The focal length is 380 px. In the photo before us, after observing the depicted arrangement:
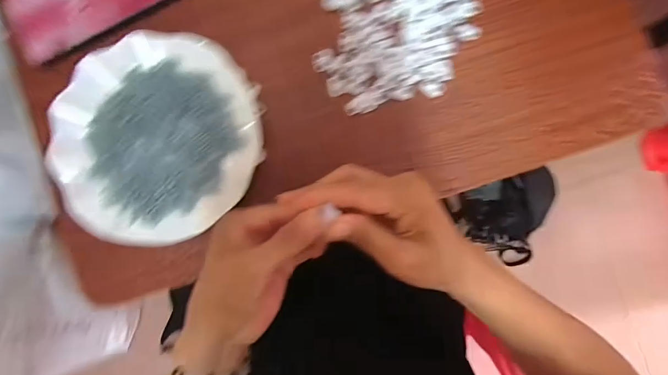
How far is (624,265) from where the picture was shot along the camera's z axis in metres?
0.86

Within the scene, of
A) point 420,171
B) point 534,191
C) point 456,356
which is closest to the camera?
point 420,171

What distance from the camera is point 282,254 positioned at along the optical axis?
0.843 ft

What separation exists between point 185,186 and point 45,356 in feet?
2.01

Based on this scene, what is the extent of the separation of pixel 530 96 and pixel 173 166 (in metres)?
0.35

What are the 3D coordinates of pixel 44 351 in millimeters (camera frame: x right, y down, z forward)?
(-533, 301, 695)

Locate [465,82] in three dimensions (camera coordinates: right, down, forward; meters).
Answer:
(0.134, -0.106, 0.383)

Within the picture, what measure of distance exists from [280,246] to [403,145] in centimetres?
19.5

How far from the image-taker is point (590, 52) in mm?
362

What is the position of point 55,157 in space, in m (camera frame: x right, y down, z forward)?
(-0.261, -0.028, 0.354)

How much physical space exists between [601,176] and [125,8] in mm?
955

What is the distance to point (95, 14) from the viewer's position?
0.36 meters

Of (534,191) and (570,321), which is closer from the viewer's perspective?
(570,321)

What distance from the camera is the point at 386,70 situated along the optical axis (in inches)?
14.12

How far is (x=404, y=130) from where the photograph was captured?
0.39 meters

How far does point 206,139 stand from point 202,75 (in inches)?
2.28

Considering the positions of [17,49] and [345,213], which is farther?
[17,49]

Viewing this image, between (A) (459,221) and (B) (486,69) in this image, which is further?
(A) (459,221)

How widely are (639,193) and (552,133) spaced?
2.290 feet

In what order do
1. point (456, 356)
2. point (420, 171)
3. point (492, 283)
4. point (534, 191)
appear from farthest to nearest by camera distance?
point (534, 191) → point (456, 356) → point (420, 171) → point (492, 283)

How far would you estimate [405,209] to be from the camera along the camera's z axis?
24.7 cm

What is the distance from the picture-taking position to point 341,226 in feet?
0.83

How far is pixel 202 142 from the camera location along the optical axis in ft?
1.14
